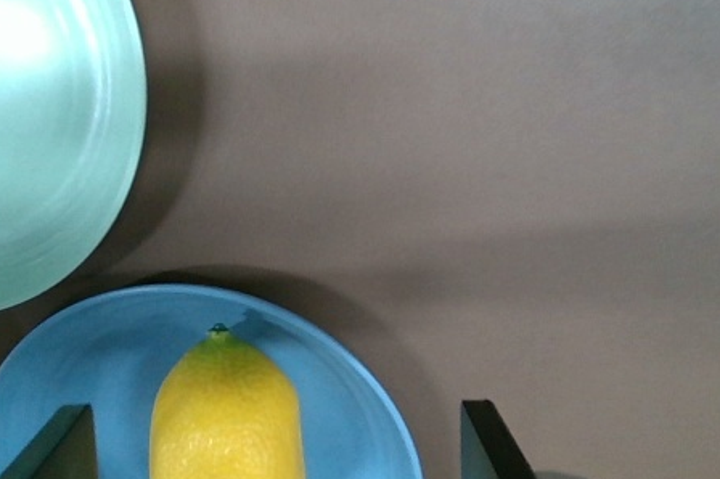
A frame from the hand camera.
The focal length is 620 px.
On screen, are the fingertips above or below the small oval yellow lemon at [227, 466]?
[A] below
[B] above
B
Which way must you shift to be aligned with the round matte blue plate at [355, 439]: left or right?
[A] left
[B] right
B
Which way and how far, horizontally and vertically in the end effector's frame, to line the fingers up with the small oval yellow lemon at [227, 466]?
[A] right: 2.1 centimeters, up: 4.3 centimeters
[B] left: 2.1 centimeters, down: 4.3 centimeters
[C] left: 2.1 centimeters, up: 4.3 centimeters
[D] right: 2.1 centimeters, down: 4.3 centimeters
B
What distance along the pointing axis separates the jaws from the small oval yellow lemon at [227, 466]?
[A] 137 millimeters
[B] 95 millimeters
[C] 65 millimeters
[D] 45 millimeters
D
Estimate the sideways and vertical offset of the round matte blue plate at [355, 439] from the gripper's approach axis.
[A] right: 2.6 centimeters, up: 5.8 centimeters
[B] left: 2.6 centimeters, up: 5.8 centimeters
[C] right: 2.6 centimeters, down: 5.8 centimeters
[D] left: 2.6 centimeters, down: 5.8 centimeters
C
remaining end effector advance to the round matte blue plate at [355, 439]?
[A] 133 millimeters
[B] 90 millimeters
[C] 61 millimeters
B
